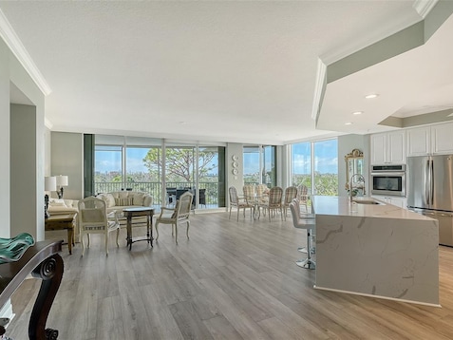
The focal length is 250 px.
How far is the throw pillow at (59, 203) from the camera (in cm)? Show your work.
Edges: (49, 204), (67, 206)
Physical size ≈ 37.0 cm
Size in the image = √((67 − 49)² + (206 − 204)²) = 18 px
Depth = focal length × physical size ÷ size in the image = 250 × 37.0 ÷ 18 = 513.9 cm
